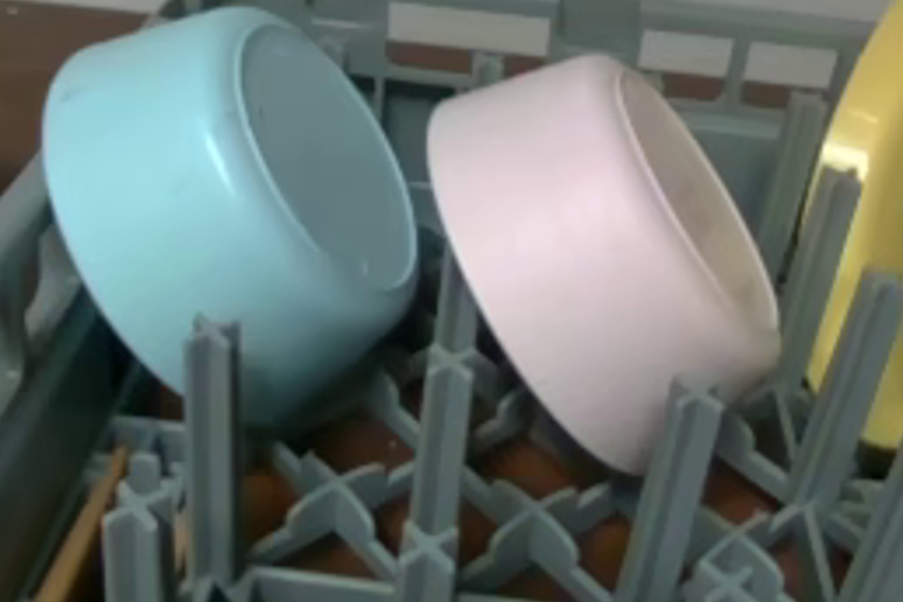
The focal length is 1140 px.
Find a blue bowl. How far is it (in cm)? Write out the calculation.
Position in the image: (218, 159)
Opposite edges: (144, 29), (321, 383)
Apparent size = √((321 - 144)² + (383 - 29)²) = 396 px
True size ≈ 10.4 cm
Distance from the camera = focal length · true size / apparent size = 1140 · 10.4 / 396 = 29.9 cm
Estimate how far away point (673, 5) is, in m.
0.43
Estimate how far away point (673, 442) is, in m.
0.25
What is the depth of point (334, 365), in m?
0.31
